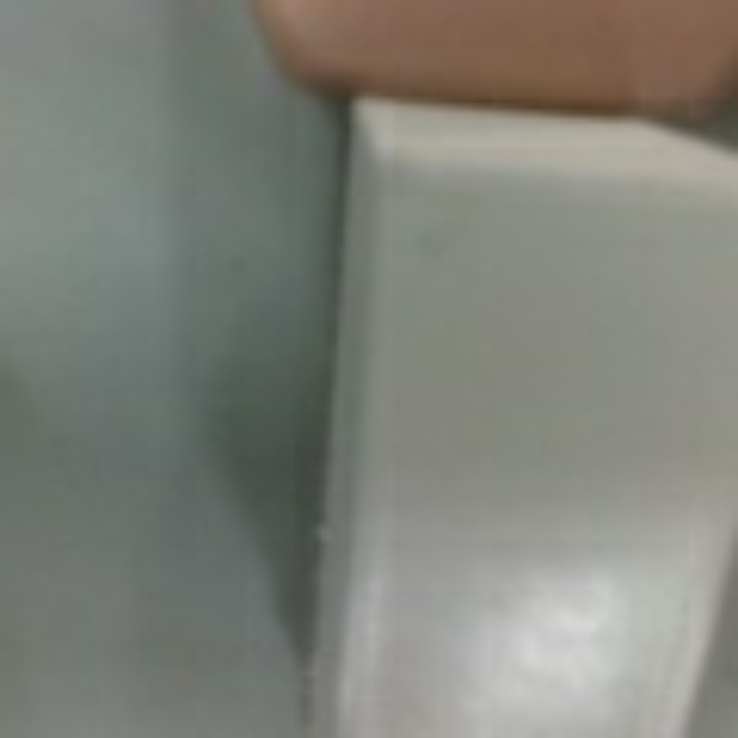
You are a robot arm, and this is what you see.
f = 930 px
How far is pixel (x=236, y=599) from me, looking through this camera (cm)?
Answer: 9.3
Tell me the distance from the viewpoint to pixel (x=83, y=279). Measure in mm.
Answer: 81
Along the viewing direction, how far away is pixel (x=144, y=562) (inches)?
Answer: 3.6
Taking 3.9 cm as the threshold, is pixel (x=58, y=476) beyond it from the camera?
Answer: yes
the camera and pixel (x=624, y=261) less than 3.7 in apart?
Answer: yes
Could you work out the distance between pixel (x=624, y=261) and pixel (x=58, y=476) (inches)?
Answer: 2.5
